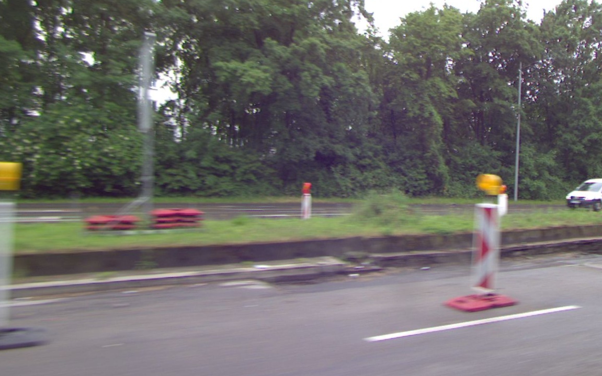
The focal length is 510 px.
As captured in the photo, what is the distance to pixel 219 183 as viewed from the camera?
2855 cm

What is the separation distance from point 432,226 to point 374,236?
1.59 meters

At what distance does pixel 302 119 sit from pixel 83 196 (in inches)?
470

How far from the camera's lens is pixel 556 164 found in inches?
1544

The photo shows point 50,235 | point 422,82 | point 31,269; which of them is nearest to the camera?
point 31,269

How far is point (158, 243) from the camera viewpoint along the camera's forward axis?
838cm

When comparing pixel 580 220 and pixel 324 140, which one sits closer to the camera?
pixel 580 220

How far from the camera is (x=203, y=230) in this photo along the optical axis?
378 inches

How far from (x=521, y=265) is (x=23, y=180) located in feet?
77.6

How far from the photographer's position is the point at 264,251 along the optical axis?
9125 millimetres

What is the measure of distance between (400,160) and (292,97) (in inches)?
405

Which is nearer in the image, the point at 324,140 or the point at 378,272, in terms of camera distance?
the point at 378,272

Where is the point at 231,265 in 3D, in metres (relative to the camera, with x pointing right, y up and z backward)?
(-1.09, -1.20, -8.50)

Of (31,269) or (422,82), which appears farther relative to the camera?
(422,82)

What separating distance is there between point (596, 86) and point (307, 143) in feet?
80.7

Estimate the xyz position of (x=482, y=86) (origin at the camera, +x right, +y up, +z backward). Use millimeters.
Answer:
(13220, 7087, -36127)

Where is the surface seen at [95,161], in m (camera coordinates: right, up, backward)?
(-9.65, 1.22, -25.89)

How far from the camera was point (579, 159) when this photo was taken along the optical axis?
38624 mm

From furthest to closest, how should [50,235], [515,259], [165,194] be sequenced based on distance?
[165,194]
[515,259]
[50,235]

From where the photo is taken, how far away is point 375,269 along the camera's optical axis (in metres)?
9.18

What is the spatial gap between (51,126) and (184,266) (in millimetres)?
20216

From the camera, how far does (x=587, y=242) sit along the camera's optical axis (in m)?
12.3

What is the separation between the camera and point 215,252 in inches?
345
